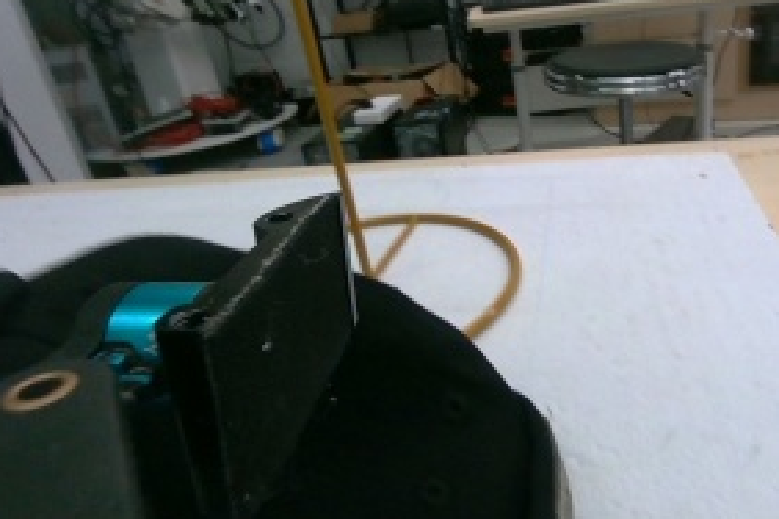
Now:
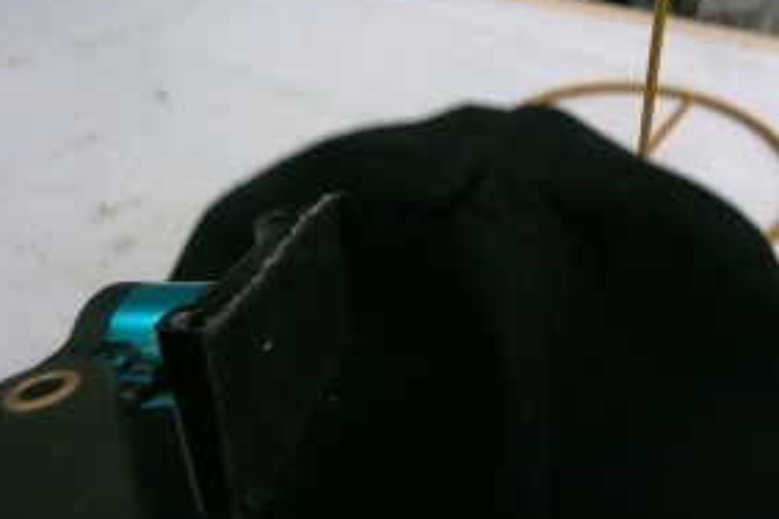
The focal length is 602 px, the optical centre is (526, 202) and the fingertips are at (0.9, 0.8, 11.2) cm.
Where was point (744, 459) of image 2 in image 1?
[416, 504]
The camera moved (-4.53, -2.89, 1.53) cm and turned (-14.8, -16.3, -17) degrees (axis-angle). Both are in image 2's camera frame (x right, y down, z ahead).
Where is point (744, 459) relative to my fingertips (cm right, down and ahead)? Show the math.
Match in image 1: (416, 504)
Lens distortion: small
Without the rotation = (416, 504) rotated by (14.8, 16.3, 17) degrees = (536, 309)
Parallax in x = 536 − 744 = -208 px
Pixels from centre = 536 − 526 = 10 px
Depth = (focal length × move right − pixels from centre × move ahead) / parallax = (602 × (-4.53) − 10 × 1.53) / (-208) = (-2727.06 − 15.3) / (-208) = -2742.36 / (-208) = 13.2 cm
Right of the camera = (x − centre x) × depth / focal length = (744 − 526) × 13.2 / 602 = 4.8 cm
Down from the camera = (y − centre y) × depth / focal length = (459 − 202) × 13.2 / 602 = 5.6 cm
From the fingertips = (right, down, depth) − fingertips = (4.8, 5.6, 13.2) − (0.9, 0.8, 11.2) = (3.9, 4.8, 2.0) cm
Between the fingers? no
